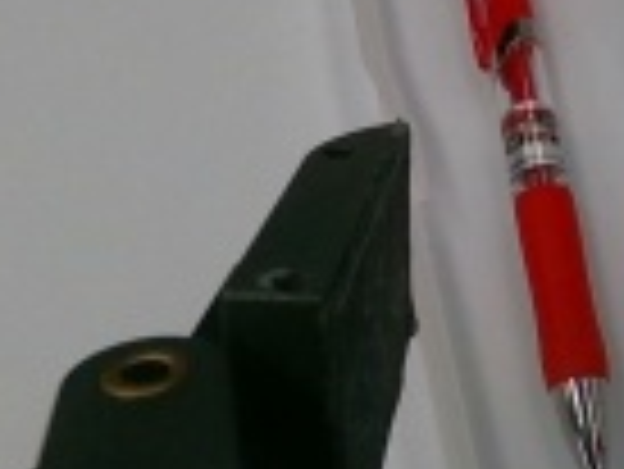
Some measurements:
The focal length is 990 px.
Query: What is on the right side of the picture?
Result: A red pen
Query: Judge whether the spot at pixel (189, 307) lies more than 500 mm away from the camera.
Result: No.
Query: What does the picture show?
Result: A red pen with a silver tip lies on a pale surface, beside a dark gripper-like part with a brass-coloured ring in it.
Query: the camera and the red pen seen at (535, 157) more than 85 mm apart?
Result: Yes.
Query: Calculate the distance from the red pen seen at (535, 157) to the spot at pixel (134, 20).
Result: Roughly 116 mm.
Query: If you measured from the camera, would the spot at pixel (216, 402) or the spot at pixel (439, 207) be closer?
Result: The spot at pixel (216, 402).
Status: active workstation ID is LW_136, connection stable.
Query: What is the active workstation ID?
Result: The active workstation ID is LW_136.
